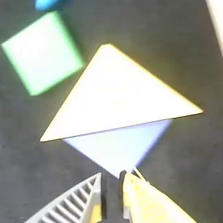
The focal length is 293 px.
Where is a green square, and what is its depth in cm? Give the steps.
Location: (42, 52)
Endpoints: (27, 27), (60, 81)
Size in the image = √((60 − 27)² + (81 − 27)²) = 63 px
Actual size ≈ 3.6 cm
Depth = focal length × actual size / size in the image = 293 × 3.6 / 63 = 16.7 cm
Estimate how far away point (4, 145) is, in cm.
19.9
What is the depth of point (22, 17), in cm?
17.9
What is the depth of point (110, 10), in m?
0.173
